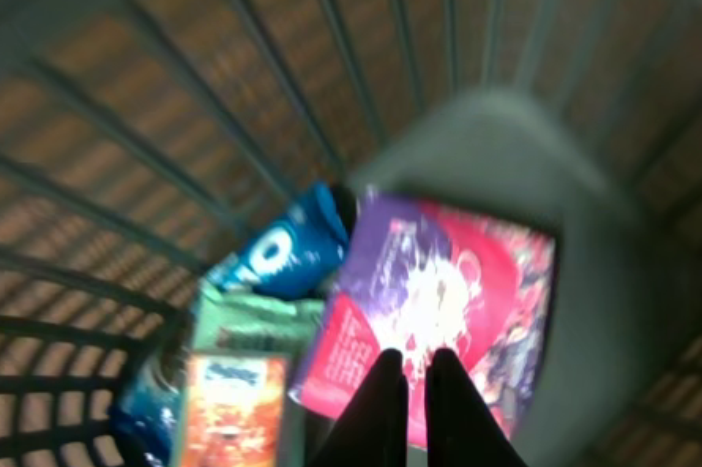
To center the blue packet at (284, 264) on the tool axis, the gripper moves 8.1 cm to the left and 11.1 cm down.
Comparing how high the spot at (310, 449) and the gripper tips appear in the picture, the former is lower.
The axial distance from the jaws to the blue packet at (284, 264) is 20.1 cm.
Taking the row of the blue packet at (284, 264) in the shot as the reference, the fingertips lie below it.
